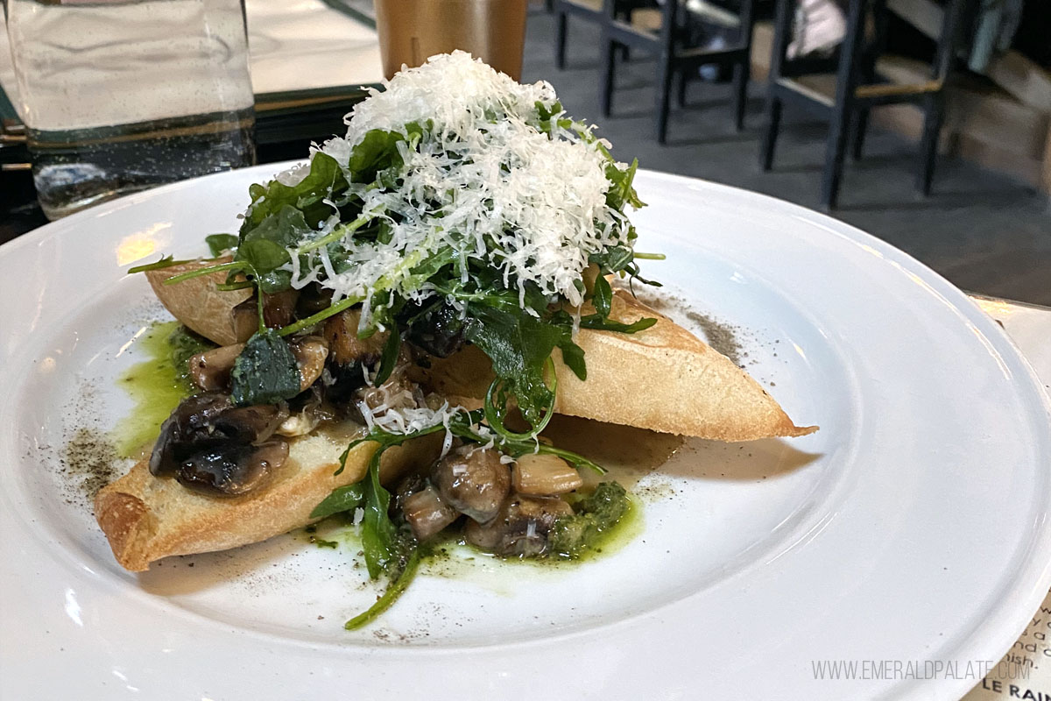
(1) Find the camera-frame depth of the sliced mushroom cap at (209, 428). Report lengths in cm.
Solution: 28.2
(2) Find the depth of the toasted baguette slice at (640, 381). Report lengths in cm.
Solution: 31.3
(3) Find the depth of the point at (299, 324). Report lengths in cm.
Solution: 29.8
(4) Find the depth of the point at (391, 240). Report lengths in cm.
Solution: 30.2
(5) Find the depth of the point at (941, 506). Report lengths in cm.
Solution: 27.5
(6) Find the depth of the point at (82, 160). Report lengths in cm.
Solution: 41.2
